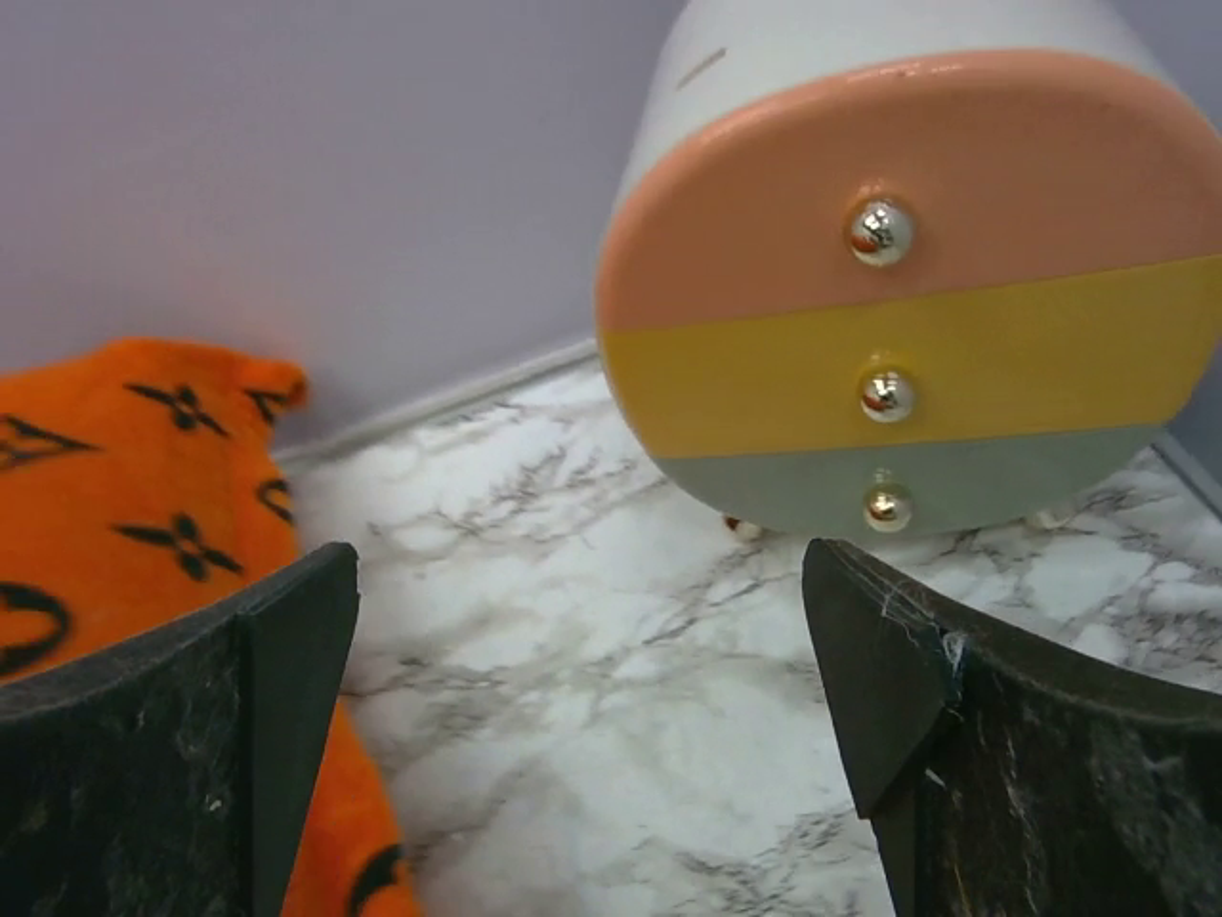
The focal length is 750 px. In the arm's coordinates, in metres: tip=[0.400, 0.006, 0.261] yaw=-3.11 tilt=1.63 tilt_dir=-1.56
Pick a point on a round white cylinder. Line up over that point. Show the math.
Round white cylinder: pixel (898, 287)
Where the gripper would land: (777, 873)
Gap right in the picture: about 0.094 m
Gap up in the picture: about 0.133 m
Picture right, in the arm's axes = (cos(yaw), sin(yaw)) = (cos(-3.11), sin(-3.11)) = (-1.000, -0.032)
Picture up, in the arm's axes = (-sin(yaw), cos(yaw)) = (0.032, -1.000)
Move = gap right * picture right + gap up * picture up = 0.094 * (-1.000, -0.032) + 0.133 * (0.032, -1.000) = (-0.090, -0.136) m
Goal = tip + move = (0.400, 0.006) + (-0.090, -0.136) = (0.310, -0.130) m
Length of the move = sqrt((-0.090)^2 + (-0.136)^2) = 0.163 m
Already lined up (within 0.02 m)? 0.163 >= 0.02, so no
